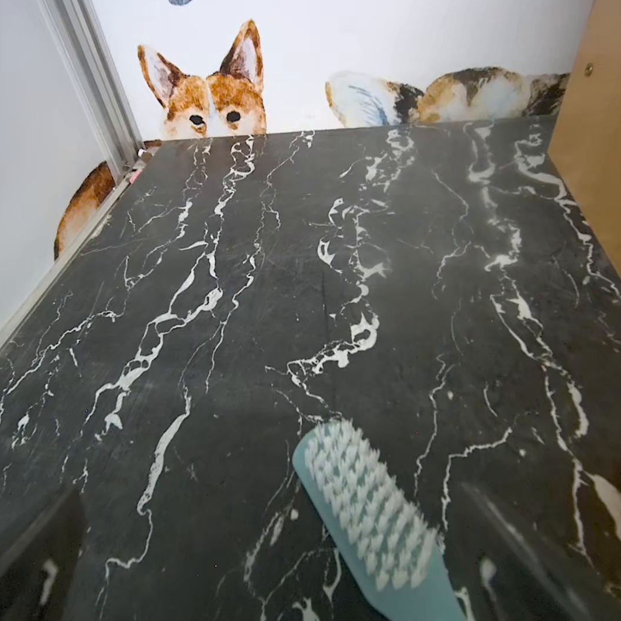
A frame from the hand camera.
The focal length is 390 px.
Operator: Find the gripper-frame vertical offset from the pointing axis to the pale blue brush. Answer in cm. Round it. Just the number. Use signs: + is down.
Robot: 6
Operator: Robot, how far forward along the gripper's pointing direction is the pale blue brush from your fingertips, in cm? Round it. Just the number.
Robot: 3
Operator: left or right for the pale blue brush
Robot: right
